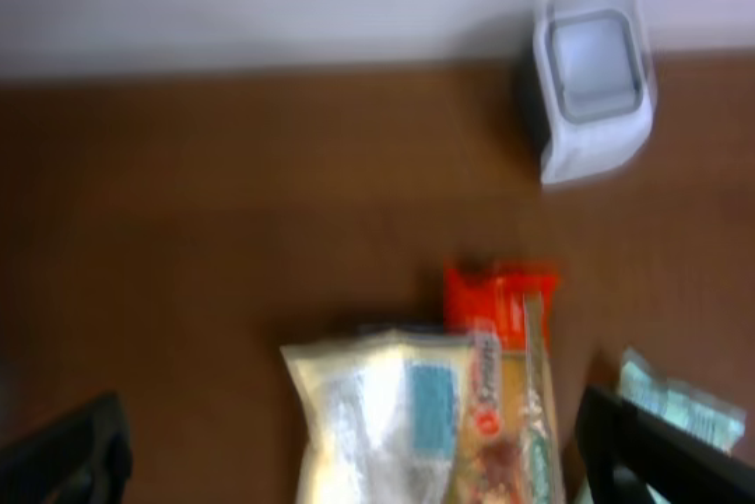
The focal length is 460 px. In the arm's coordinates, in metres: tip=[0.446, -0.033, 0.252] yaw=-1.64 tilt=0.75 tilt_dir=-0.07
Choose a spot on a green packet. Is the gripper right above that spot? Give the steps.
Green packet: pixel (703, 415)
Spot straight below the gripper: (350, 396)
Error right in the image ~ 0.255 m
Error up in the image ~ -0.010 m
Image right, in the arm's axes = (cos(yaw), sin(yaw)) = (cos(-1.64), sin(-1.64)) = (-0.069, -0.998)
Image up, in the arm's axes = (-sin(yaw), cos(yaw)) = (0.998, -0.069)
Move = error right * image right + error up * image up = 0.255 * (-0.069, -0.998) + (-0.010) * (0.998, -0.069) = (-0.028, -0.254) m
New position = tip + move = (0.446, -0.033) + (-0.028, -0.254) = (0.418, -0.287) m
Length of the move = sqrt((-0.028)**2 + (-0.254)**2) = 0.256 m
Lined up (within 0.02 m)? 0.256 >= 0.02, so no
